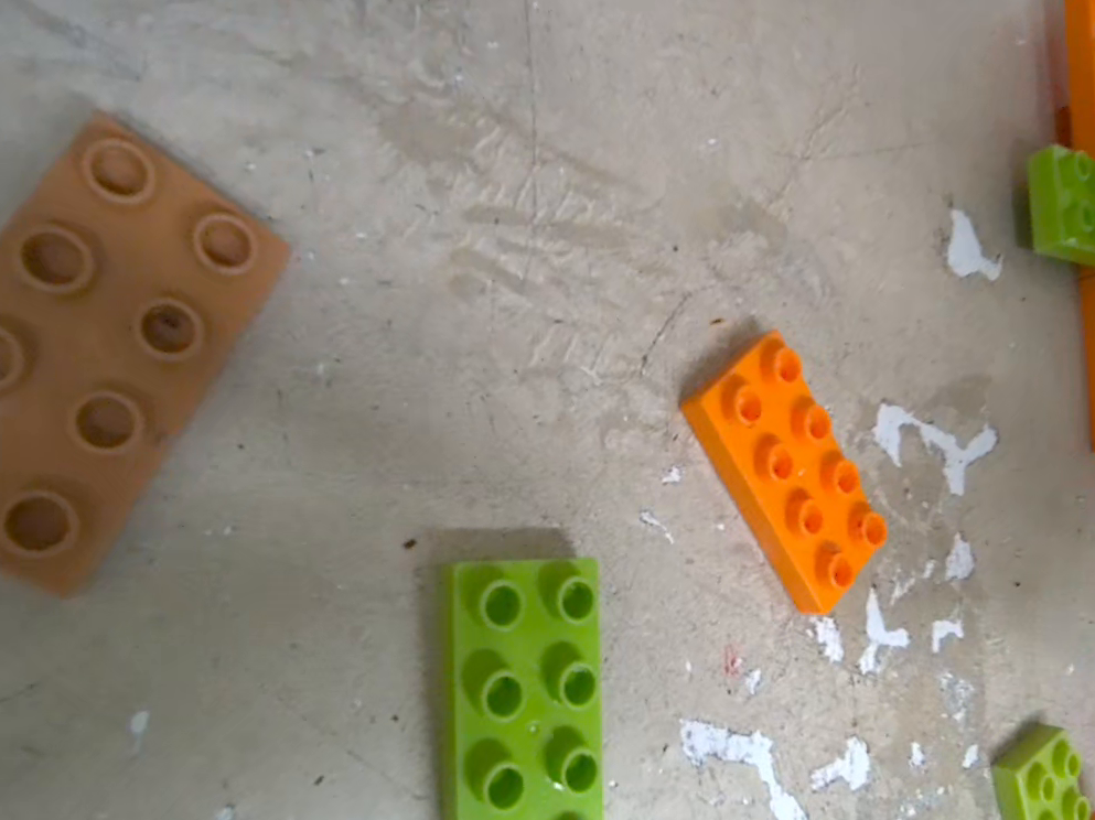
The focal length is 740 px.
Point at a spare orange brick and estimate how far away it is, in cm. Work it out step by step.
Location: (790, 473)
Edges: (728, 362), (855, 584)
Size in pixels = √((855 − 728)² + (584 − 362)²) = 256 px
Real size ≈ 6.3 cm
Distance from the camera = focal length × real size / size in pixels = 740 × 6.3 / 256 = 18.2 cm
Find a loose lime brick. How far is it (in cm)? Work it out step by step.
Location: (525, 732)
Edges: (441, 741), (602, 739)
Size in pixels = √((602 − 441)² + (741 − 739)²) = 161 px
Real size ≈ 3.3 cm
Distance from the camera = focal length × real size / size in pixels = 740 × 3.3 / 161 = 15.2 cm
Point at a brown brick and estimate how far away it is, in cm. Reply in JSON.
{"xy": [51, 352], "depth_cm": 10.9}
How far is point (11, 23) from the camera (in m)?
0.116
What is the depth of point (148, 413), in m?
0.115
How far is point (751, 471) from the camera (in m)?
0.181
